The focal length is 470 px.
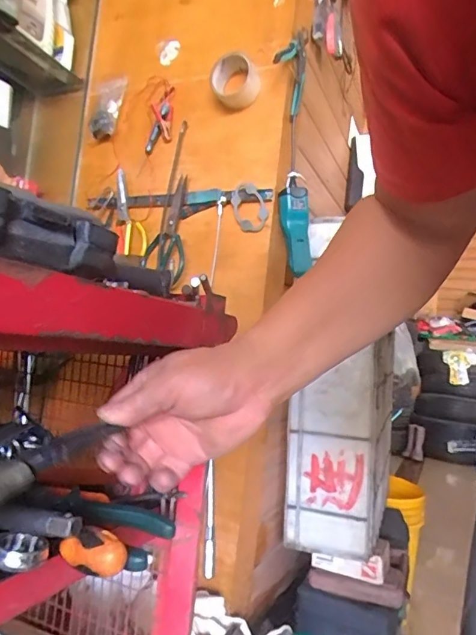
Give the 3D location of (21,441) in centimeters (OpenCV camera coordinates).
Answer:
(-24.8, 14.1, 53.9)

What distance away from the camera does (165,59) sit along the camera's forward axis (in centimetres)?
99.2

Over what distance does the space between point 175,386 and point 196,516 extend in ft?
0.71

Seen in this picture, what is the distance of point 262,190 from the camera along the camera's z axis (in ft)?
2.88

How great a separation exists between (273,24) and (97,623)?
3.249ft

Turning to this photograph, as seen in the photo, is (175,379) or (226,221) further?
(226,221)

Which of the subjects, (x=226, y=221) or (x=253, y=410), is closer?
(x=253, y=410)

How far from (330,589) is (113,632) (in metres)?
0.60

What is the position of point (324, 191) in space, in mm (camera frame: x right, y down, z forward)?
(237, -344, 1287)

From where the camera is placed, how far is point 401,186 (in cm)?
32.3

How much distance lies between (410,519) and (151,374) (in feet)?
3.99

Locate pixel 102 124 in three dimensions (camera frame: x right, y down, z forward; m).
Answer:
(-0.295, -0.420, 1.023)

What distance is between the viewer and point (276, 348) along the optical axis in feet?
1.16

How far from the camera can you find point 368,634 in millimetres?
933

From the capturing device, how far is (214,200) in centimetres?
90.9

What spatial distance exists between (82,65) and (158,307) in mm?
941

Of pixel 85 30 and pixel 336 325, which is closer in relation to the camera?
pixel 336 325

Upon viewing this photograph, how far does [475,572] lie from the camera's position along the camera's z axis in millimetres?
429

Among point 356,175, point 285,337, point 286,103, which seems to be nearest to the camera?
point 285,337

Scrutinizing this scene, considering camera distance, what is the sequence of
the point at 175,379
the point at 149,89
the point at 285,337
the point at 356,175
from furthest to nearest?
the point at 356,175
the point at 149,89
the point at 285,337
the point at 175,379

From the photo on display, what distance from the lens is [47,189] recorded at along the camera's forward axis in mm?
1098

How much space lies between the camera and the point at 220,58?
2.893 feet

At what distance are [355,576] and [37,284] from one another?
0.97m
